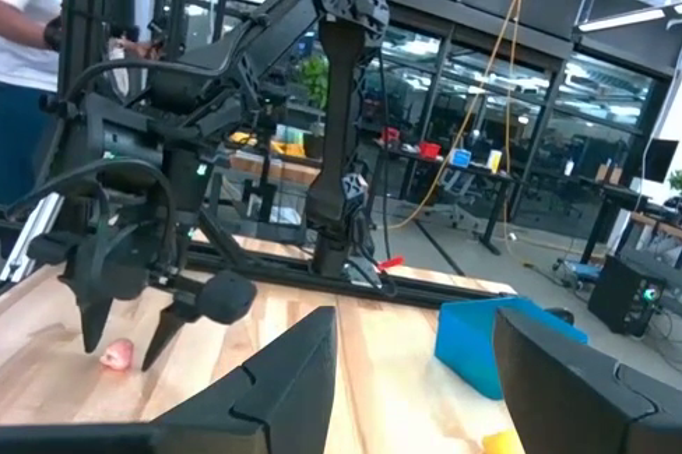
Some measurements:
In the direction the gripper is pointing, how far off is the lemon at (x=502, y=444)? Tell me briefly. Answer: 22.3 cm along the approach axis.
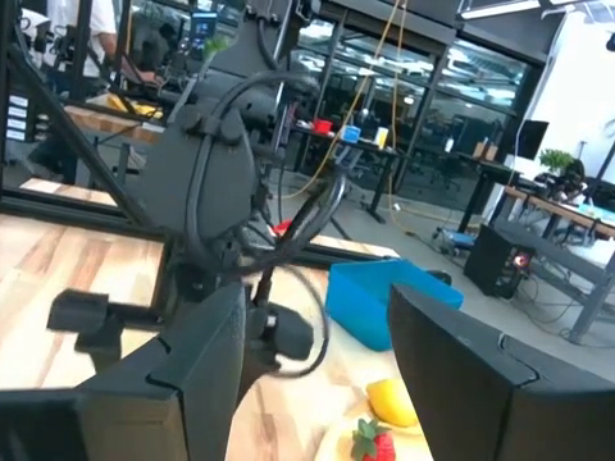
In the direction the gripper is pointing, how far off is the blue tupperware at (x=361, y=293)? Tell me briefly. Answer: 37.4 cm along the approach axis.
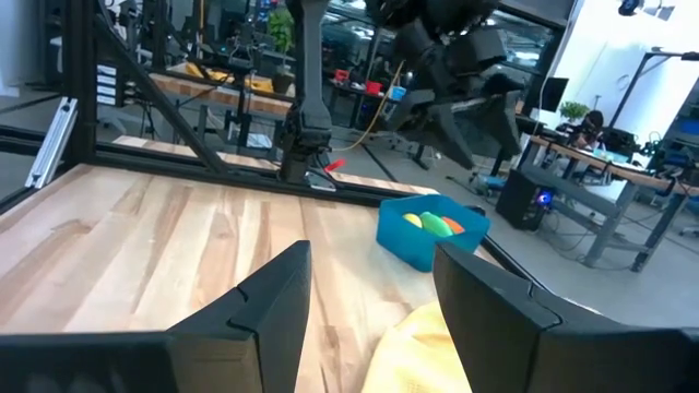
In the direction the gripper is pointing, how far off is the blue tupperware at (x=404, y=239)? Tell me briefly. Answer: 38.7 cm along the approach axis.
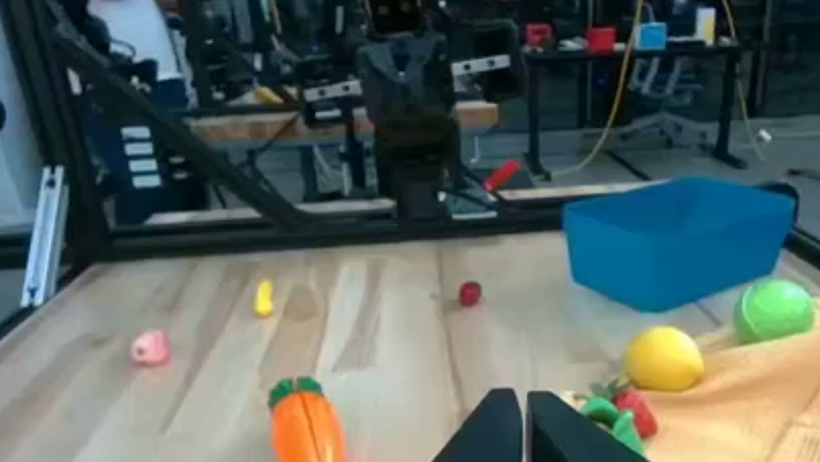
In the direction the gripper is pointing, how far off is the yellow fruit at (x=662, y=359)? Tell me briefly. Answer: 28.3 cm along the approach axis.
